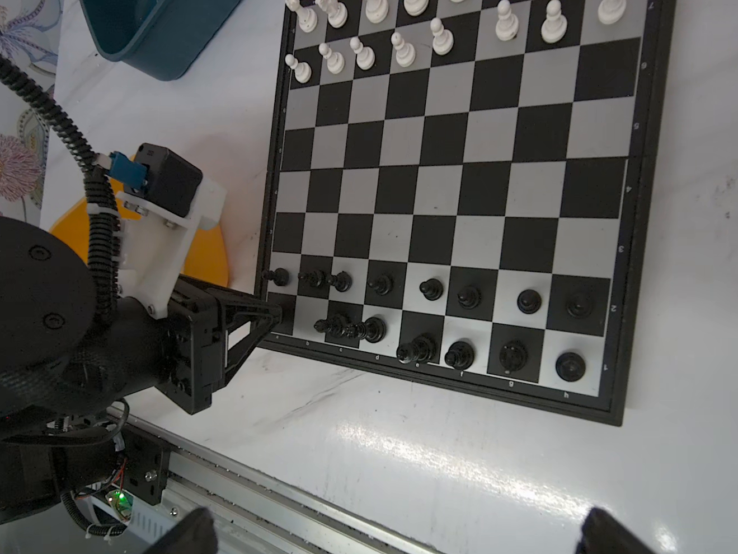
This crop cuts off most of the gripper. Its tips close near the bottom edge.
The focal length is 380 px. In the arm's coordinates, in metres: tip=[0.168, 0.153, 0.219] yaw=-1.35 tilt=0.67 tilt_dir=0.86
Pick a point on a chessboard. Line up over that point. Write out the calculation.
Chessboard: at (459, 171)
Where the gripper would land: (505, 407)
Offset right in the picture ≈ -0.030 m
Offset up in the picture ≈ 0.163 m
Picture right, in the arm's axes = (cos(yaw), sin(yaw)) = (cos(-1.35), sin(-1.35)) = (0.219, -0.976)
Picture up, in the arm's axes = (-sin(yaw), cos(yaw)) = (0.976, 0.219)
Move = offset right × picture right + offset up × picture up = -0.030 × (0.219, -0.976) + 0.163 × (0.976, 0.219) = (0.153, 0.065) m
Target = tip + move = (0.168, 0.153) + (0.153, 0.065) = (0.321, 0.218) m
Length of the move = √(0.153² + 0.065²) = 0.166 m
Lined up before moving (within 0.02 m)? 0.166 ≥ 0.02, so no
